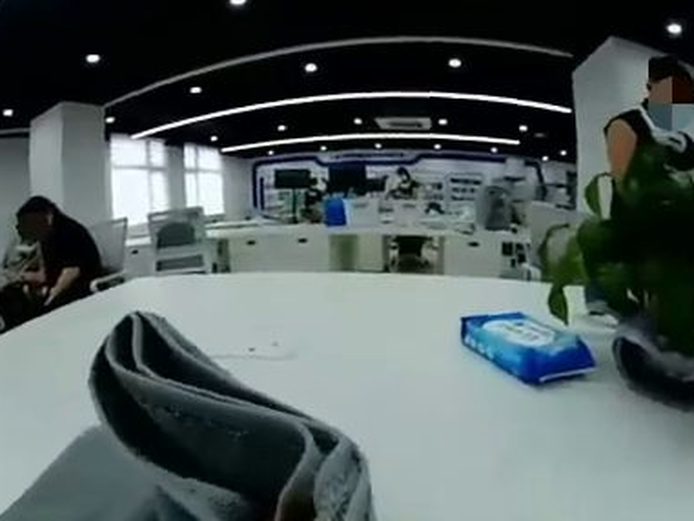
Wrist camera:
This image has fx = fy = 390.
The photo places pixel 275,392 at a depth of 0.37m.
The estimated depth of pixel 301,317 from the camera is 0.65m.
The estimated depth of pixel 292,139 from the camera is 5.90m.
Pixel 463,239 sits 2.61m from the camera.
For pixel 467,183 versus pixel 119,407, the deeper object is pixel 467,183.
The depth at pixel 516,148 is 5.61m.
